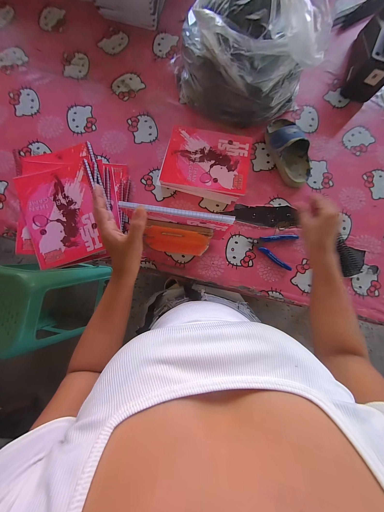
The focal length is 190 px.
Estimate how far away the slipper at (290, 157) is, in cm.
46.3
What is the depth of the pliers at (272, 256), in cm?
45.4
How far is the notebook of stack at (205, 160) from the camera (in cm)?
45.1
